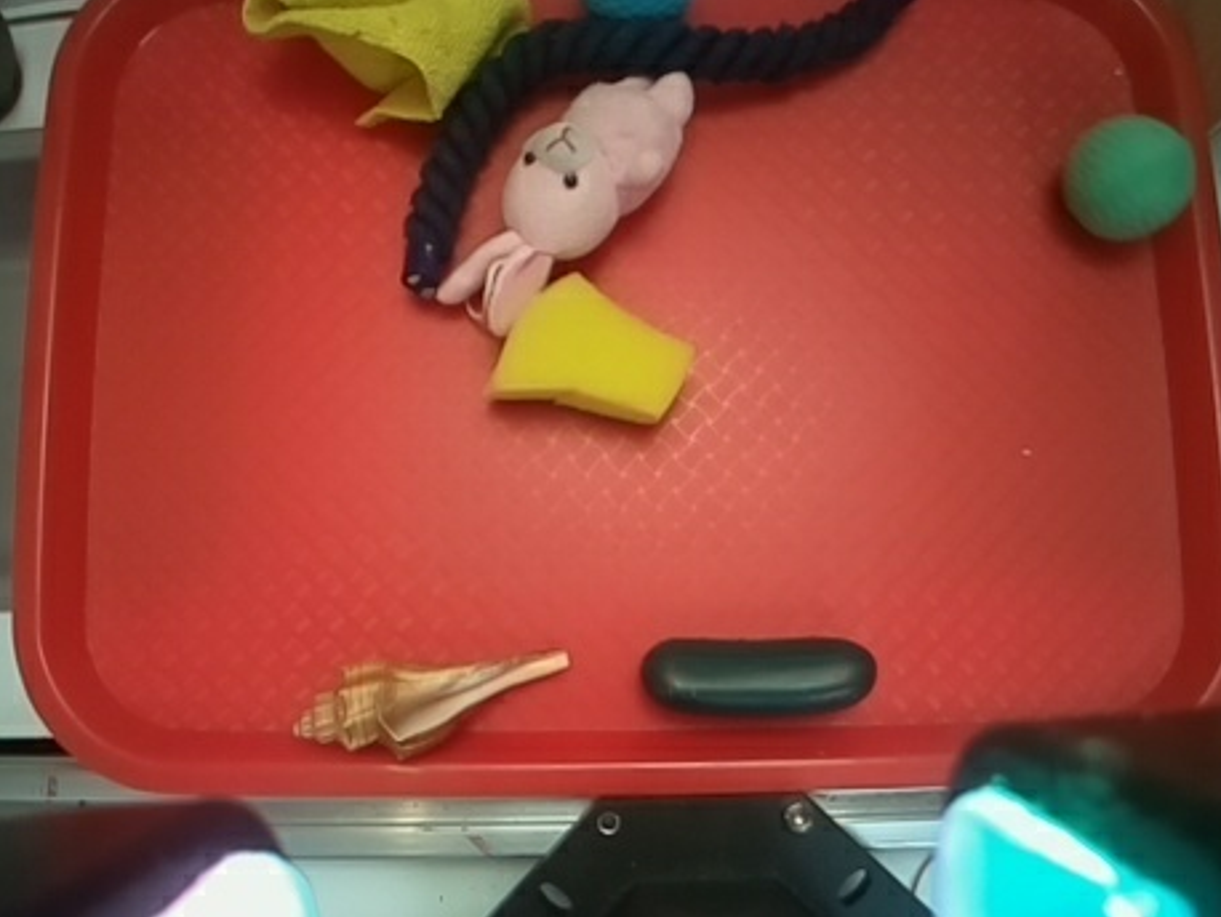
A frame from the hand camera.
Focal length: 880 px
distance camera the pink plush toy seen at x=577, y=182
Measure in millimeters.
271
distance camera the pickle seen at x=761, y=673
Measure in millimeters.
268
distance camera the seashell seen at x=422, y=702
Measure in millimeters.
269
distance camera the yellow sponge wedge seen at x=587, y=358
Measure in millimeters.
275
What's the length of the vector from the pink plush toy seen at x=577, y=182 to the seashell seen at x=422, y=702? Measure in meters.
0.168
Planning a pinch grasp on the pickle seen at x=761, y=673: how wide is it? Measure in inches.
0.9
